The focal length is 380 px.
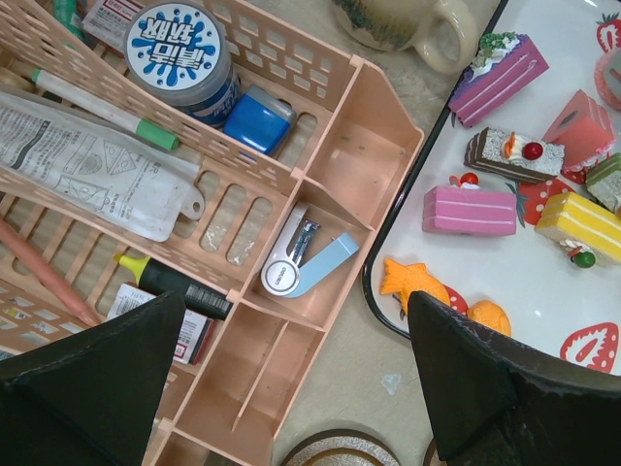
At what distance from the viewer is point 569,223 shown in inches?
11.55

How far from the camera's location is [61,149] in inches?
10.56

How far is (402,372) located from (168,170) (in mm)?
245

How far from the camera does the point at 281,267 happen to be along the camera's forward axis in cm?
25.2

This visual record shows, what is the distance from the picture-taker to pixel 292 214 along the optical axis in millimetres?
258

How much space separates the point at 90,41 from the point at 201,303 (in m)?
0.230

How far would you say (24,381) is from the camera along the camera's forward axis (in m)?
0.067

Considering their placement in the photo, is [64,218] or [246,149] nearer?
[246,149]

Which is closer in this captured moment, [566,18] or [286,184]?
[286,184]

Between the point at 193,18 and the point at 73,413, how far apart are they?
241mm

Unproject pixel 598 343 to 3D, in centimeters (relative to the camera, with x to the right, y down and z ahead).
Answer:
(23.8, 9.0, 31.4)

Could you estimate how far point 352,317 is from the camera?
12.07 inches

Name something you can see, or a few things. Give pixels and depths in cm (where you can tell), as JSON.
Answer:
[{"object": "stapler", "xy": [324, 265], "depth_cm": 25.7}, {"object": "pink cake", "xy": [469, 211], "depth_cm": 28.8}, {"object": "orange fish sweet", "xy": [417, 286]}, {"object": "round tin", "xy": [177, 47], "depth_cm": 23.8}]

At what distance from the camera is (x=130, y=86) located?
0.212 meters

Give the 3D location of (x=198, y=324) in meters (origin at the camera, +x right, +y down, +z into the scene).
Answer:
(-0.087, 0.066, 0.280)

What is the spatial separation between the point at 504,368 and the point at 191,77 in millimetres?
237

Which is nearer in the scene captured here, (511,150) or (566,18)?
(511,150)

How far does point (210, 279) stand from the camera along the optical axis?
0.231 m
